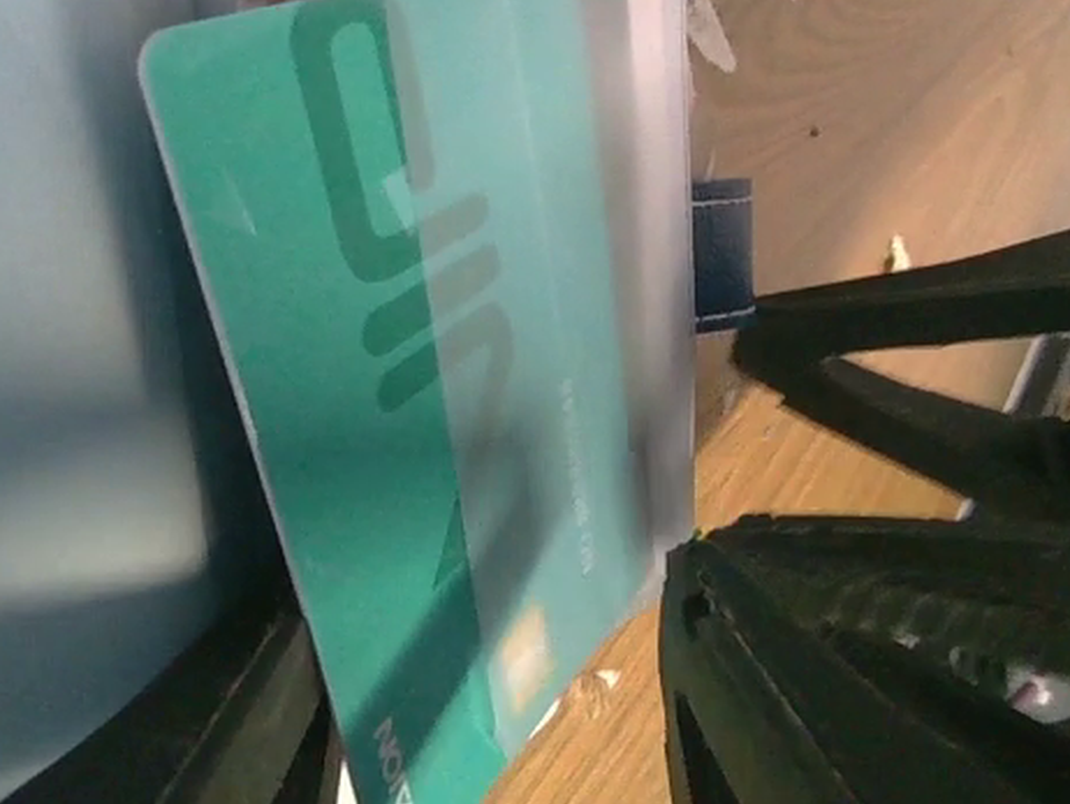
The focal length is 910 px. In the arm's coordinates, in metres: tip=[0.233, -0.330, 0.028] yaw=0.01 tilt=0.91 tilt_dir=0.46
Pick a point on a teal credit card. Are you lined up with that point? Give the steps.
Teal credit card: at (429, 383)
Going straight down, the gripper lands at: (494, 599)
Offset right in the picture ≈ -0.011 m
Offset up in the picture ≈ 0.025 m
Picture right, in the arm's axes = (cos(yaw), sin(yaw)) = (cos(0.01), sin(0.01)) = (1.000, 0.010)
Picture up, in the arm's axes = (-sin(yaw), cos(yaw)) = (-0.010, 1.000)
Move = offset right × picture right + offset up × picture up = -0.011 × (1.000, 0.010) + 0.025 × (-0.010, 1.000) = (-0.011, 0.025) m
Target = tip + move = (0.233, -0.330) + (-0.011, 0.025) = (0.222, -0.305) m
Distance to move = √((-0.011)² + 0.025²) = 0.027 m
Lined up (within 0.02 m)? 0.027 ≥ 0.02, so no
